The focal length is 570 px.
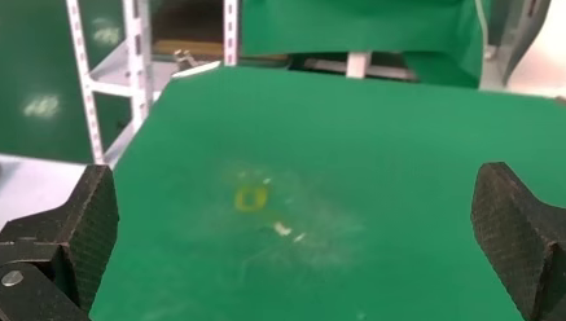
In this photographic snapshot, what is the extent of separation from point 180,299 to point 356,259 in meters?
0.16

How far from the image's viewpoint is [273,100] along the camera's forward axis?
0.73 meters

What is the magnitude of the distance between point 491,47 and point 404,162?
1419 mm

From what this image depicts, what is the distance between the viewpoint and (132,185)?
1.864 ft

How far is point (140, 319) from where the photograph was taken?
437mm

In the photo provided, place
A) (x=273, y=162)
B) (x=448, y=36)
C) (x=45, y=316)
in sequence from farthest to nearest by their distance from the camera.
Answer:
(x=448, y=36) → (x=273, y=162) → (x=45, y=316)

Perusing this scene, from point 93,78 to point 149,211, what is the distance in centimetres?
108.6

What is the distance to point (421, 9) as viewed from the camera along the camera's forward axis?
1279 millimetres

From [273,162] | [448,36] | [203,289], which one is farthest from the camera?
[448,36]

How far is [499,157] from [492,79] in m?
1.31

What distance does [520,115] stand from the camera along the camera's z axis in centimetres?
73.5

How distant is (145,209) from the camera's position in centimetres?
54.0

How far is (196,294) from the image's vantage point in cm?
46.0

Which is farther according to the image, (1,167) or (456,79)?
(456,79)

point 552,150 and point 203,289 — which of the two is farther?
point 552,150

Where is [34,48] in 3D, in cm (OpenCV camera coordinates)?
(-109.8, -49.5, 241.3)

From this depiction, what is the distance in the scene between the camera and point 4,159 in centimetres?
74.5

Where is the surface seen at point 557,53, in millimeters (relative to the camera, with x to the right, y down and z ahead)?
(830, -325, 1736)

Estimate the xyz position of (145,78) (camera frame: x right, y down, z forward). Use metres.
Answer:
(-0.176, -0.105, 0.710)

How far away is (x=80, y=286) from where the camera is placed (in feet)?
0.40

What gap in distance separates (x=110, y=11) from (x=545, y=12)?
1.91 metres

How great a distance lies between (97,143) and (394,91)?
115.3cm

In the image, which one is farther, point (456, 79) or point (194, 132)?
point (456, 79)
